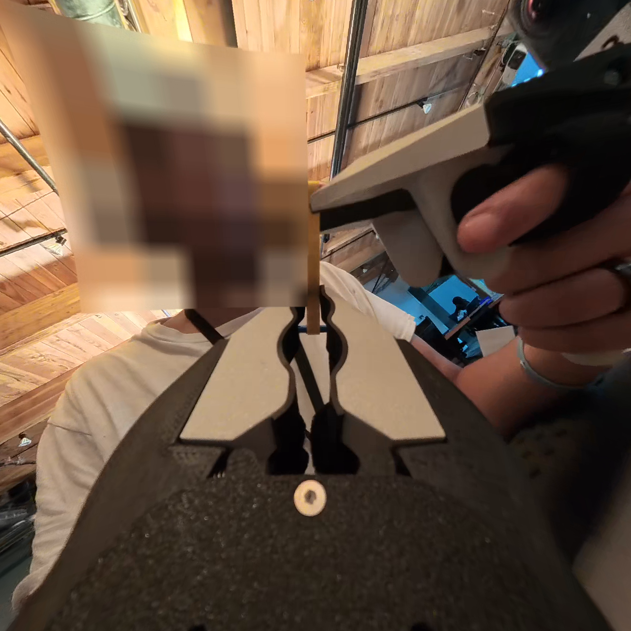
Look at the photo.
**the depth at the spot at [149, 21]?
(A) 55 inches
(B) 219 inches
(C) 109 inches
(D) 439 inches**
(A)

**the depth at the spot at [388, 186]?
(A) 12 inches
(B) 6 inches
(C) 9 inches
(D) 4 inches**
(D)

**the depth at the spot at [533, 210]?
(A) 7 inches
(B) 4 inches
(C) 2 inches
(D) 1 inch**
(B)

